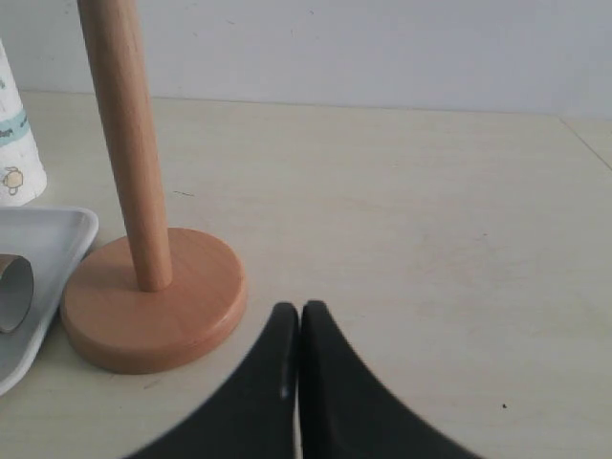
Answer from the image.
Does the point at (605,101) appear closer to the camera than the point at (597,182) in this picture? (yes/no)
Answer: no
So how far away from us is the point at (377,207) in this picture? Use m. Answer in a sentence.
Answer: The distance between the lens and the point at (377,207) is 0.468m.
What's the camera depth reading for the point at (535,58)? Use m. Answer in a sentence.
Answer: The picture puts the point at (535,58) at a depth of 0.613m.
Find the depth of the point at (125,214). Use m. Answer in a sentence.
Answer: Measured from the camera, the point at (125,214) is 0.300m away.
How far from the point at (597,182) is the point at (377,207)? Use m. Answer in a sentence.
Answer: Between the point at (377,207) and the point at (597,182), the distance is 0.257m.
